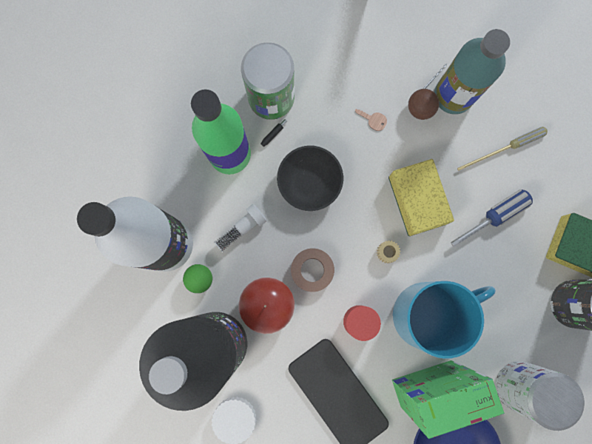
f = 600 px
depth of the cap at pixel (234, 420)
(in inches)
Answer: 31.1
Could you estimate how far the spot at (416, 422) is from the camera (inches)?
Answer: 27.6
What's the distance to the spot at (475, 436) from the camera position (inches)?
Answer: 31.7
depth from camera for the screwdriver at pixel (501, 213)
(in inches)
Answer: 32.2
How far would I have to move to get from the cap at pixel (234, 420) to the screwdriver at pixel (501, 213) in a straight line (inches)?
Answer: 17.8
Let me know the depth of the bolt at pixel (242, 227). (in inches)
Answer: 32.1
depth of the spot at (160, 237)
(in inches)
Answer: 25.6
